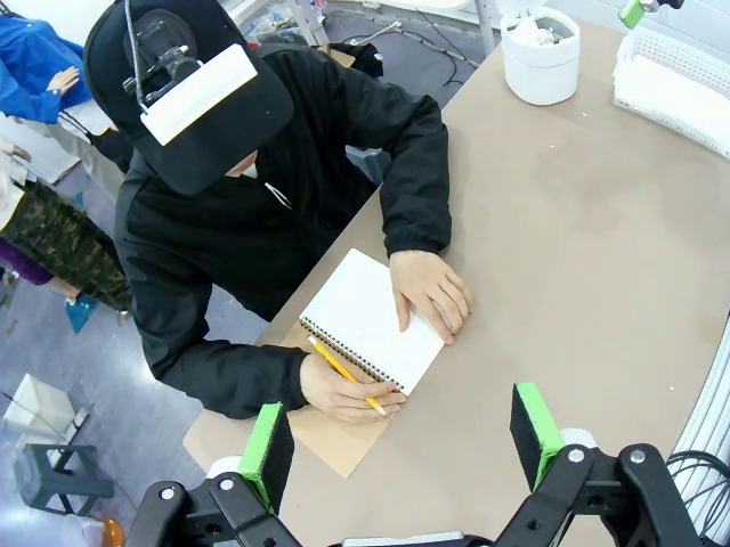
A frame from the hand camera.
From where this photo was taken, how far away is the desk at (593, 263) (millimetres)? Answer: 523 mm.
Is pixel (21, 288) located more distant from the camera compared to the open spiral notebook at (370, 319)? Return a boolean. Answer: True
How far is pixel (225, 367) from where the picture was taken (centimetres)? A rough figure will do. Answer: 57 cm.
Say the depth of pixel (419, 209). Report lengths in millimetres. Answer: 576 mm.
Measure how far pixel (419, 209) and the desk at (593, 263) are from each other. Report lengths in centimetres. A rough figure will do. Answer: 26 cm.
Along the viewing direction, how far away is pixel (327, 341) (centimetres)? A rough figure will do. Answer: 60 cm.
